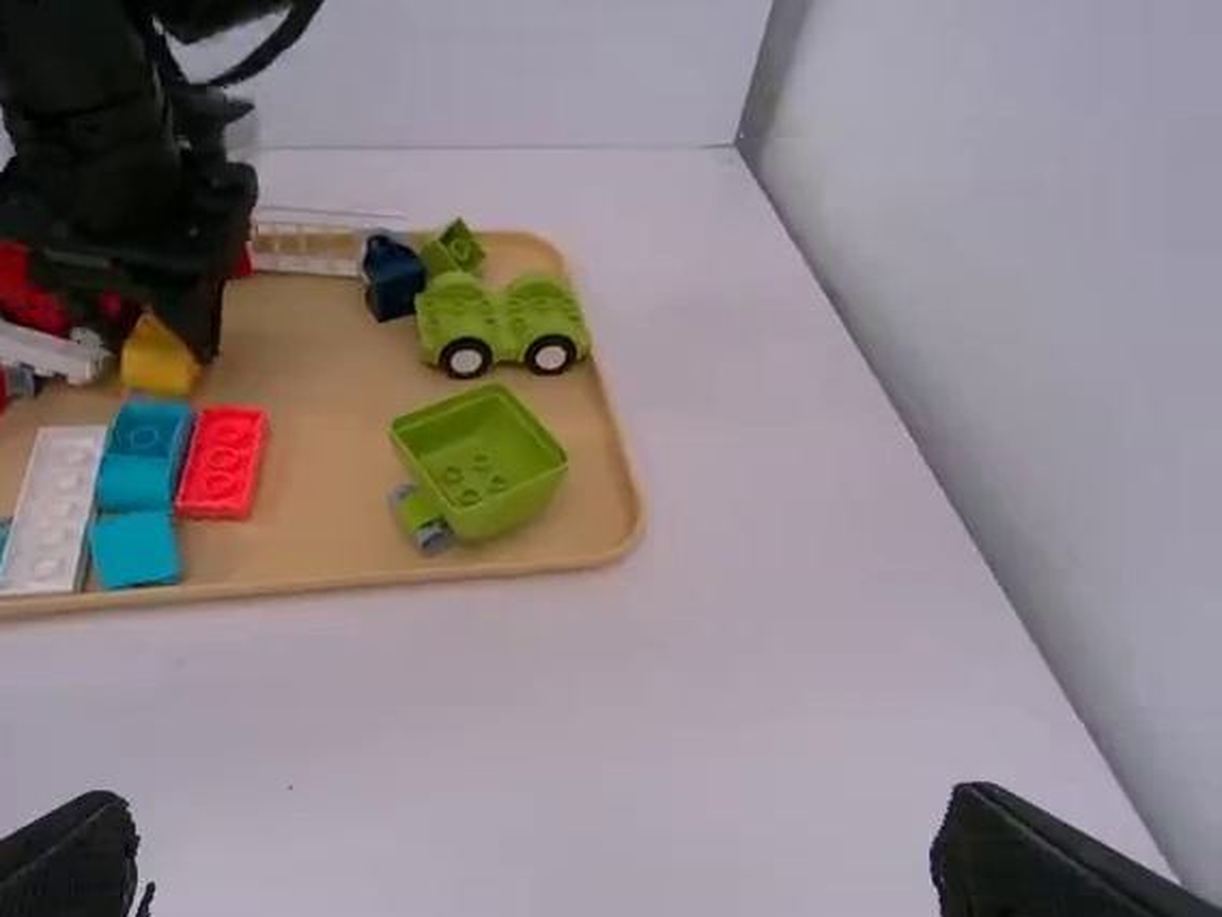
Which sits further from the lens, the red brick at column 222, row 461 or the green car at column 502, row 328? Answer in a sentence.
Of the green car at column 502, row 328 and the red brick at column 222, row 461, the one sitting further away is the green car.
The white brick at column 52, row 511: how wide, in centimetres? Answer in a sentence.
Measured across, the white brick at column 52, row 511 comes to 3.5 cm.
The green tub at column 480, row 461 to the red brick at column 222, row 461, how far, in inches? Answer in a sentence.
The segment joining the green tub at column 480, row 461 and the red brick at column 222, row 461 has a length of 5.0 in.
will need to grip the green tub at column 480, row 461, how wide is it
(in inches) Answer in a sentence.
The estimated width of the green tub at column 480, row 461 is 3.2 in.
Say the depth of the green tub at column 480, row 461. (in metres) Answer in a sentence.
The distance between the lens and the green tub at column 480, row 461 is 0.410 m.
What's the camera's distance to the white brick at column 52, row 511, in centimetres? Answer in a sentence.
The white brick at column 52, row 511 sits 38.0 cm from the camera.
